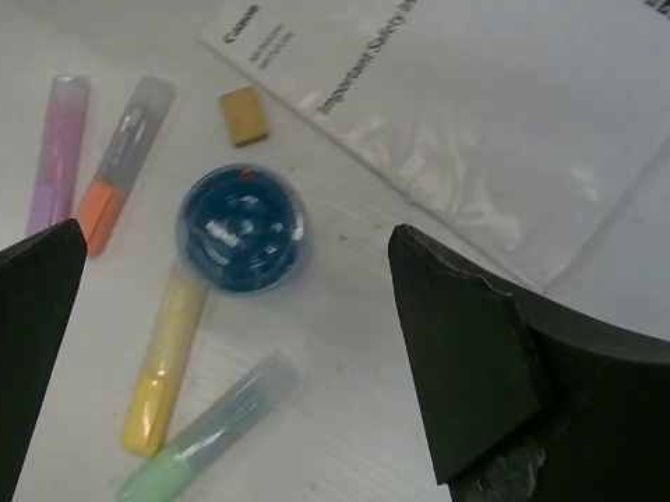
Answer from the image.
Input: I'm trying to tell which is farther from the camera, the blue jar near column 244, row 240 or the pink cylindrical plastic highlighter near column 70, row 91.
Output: The pink cylindrical plastic highlighter.
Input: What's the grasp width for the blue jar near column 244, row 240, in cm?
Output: 6.4 centimetres.
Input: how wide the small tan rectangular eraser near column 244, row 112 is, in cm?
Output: 2.2 centimetres.
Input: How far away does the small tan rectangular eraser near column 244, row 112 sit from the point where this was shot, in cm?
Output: 33.6 centimetres.
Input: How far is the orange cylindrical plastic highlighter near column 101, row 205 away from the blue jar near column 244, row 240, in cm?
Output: 11.6 centimetres.
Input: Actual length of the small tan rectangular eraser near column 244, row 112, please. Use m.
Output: 0.035 metres.
